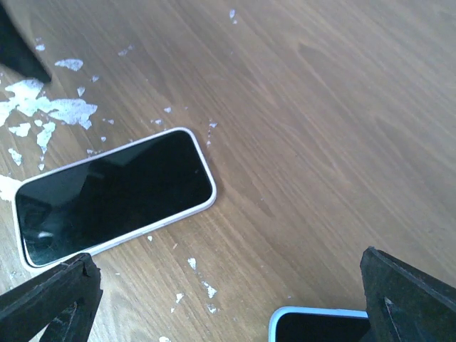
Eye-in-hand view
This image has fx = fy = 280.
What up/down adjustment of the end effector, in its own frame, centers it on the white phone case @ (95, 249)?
Down 71 millimetres
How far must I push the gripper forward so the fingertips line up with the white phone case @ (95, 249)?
Roughly 88 millimetres
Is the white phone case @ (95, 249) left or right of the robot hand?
Left
